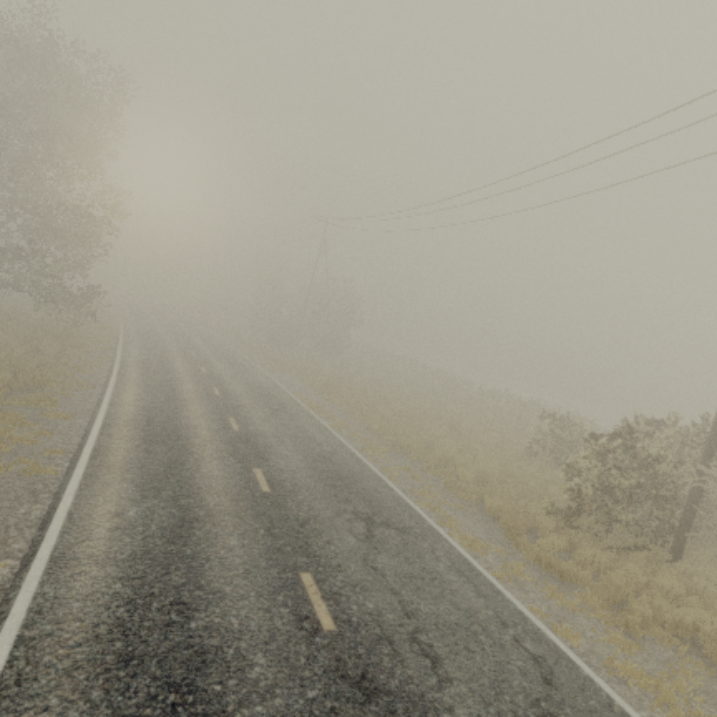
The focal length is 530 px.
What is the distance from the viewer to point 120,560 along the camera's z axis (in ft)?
26.2

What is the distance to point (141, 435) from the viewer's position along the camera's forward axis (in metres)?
14.2

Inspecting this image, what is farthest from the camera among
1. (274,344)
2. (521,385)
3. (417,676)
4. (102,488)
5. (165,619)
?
(521,385)

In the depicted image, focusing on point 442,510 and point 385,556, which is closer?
point 385,556

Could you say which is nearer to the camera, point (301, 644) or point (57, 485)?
point (301, 644)

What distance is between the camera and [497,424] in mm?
28305

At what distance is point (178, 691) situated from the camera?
218 inches

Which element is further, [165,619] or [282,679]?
[165,619]

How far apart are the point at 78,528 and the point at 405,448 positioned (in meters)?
11.8

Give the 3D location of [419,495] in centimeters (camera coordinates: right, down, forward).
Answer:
(169, 378, 1420)

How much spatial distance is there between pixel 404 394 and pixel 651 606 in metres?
22.4

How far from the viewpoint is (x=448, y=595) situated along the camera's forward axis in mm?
8536

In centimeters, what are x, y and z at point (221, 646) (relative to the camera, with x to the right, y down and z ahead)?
(-161, 346, 632)

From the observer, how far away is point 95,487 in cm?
1054

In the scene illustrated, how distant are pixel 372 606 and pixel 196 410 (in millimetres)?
11618

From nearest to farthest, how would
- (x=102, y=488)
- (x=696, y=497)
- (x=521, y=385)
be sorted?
(x=102, y=488), (x=696, y=497), (x=521, y=385)

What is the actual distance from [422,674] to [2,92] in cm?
2753

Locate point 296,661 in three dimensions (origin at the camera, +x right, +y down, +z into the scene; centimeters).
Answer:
(-72, 364, 623)

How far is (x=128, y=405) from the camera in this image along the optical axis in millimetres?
17086

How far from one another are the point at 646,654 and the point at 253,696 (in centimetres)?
652

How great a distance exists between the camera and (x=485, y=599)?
8641mm
